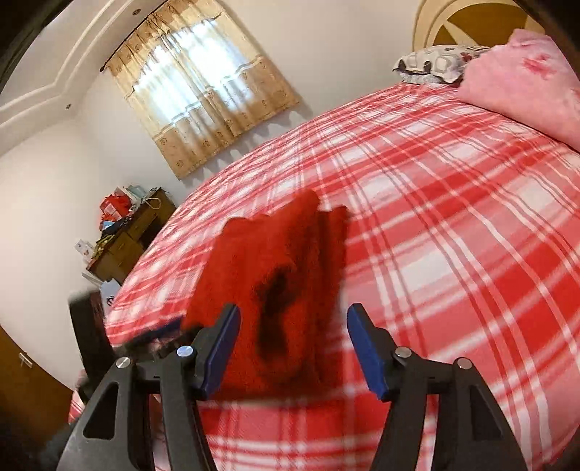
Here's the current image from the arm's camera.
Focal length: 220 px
The z-distance from the camera to the wooden dresser seen at (x=131, y=236) is 1.69 m.
The estimated depth of the surface at (x=177, y=311) from the camera is 0.36 m.
The surface at (x=200, y=173) is at a depth of 2.16 m.
The surface at (x=297, y=109) sits 1.74 m from the camera.
